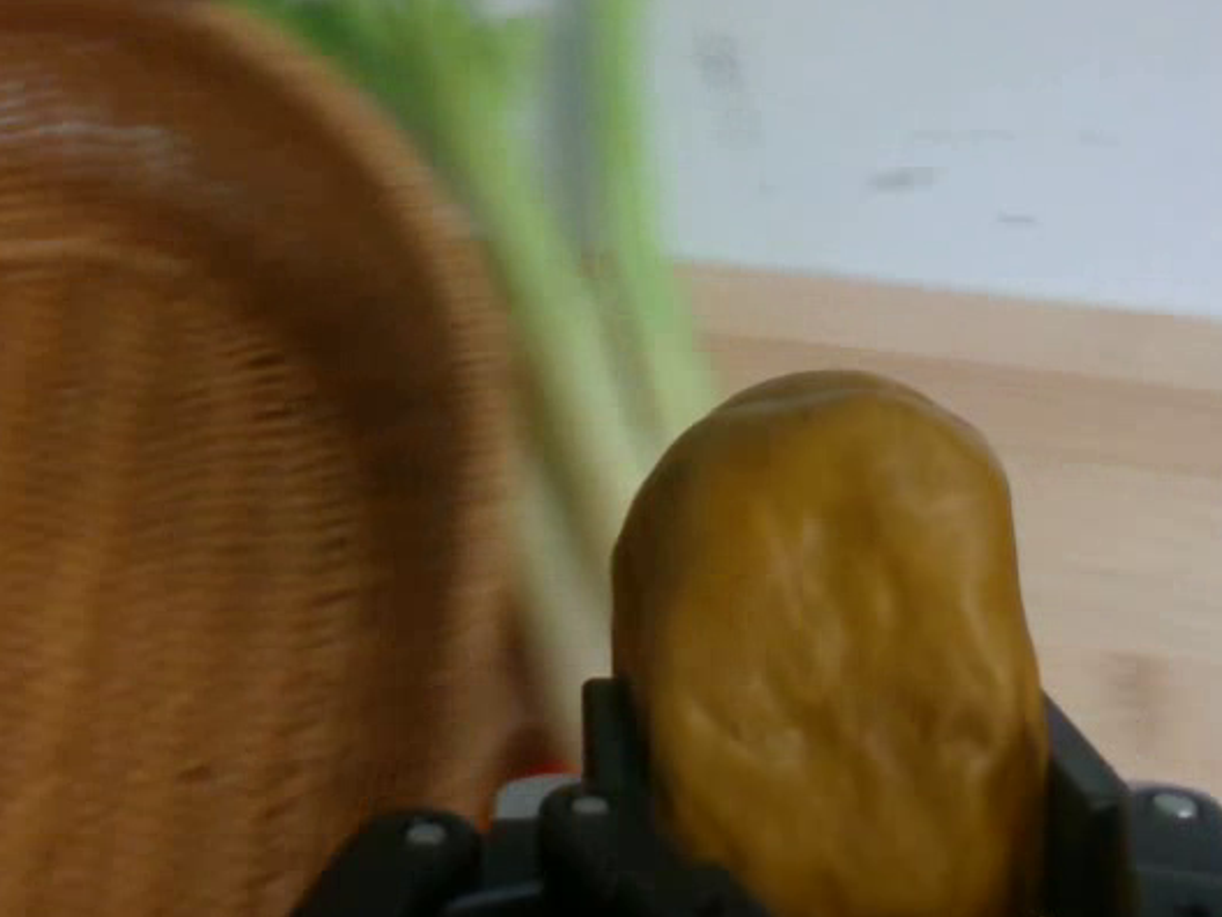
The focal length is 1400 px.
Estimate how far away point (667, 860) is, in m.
0.12
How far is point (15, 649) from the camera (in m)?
0.35
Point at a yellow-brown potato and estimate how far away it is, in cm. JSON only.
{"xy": [829, 663], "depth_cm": 14.5}
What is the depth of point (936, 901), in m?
0.14
